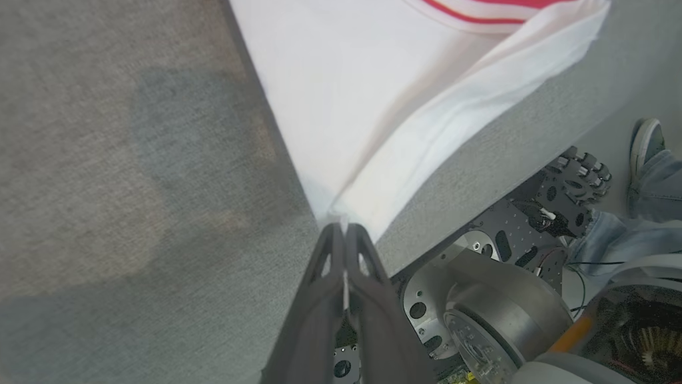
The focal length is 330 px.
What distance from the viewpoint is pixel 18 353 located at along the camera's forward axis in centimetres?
11.4

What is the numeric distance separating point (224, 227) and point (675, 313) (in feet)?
1.142

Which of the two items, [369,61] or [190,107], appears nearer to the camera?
[190,107]

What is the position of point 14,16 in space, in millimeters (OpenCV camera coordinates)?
(-97, -52, 97)

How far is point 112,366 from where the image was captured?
0.132m

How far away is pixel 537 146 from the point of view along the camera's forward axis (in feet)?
0.784

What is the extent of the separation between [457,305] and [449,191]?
0.879ft

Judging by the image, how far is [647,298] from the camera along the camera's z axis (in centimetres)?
25.9

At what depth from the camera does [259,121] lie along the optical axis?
0.140m

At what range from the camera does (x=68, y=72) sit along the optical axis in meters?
0.106

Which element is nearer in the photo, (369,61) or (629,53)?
(369,61)

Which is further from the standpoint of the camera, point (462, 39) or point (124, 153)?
point (462, 39)

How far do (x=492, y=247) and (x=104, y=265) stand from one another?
50.0 cm

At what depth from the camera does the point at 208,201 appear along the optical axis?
0.450ft

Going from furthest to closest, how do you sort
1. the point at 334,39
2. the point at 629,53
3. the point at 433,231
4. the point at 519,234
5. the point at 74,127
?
the point at 519,234, the point at 629,53, the point at 433,231, the point at 334,39, the point at 74,127

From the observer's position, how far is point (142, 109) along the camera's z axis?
118 mm

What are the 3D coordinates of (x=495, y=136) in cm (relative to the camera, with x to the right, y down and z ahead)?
(10.1, -3.6, 21.1)

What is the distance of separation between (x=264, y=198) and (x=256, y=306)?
5.5cm

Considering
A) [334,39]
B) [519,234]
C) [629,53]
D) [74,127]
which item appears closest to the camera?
[74,127]

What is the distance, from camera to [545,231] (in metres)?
0.531

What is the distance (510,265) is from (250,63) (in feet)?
1.291

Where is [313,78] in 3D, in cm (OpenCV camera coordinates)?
(-1.1, -4.8, 14.0)

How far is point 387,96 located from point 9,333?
0.173 metres
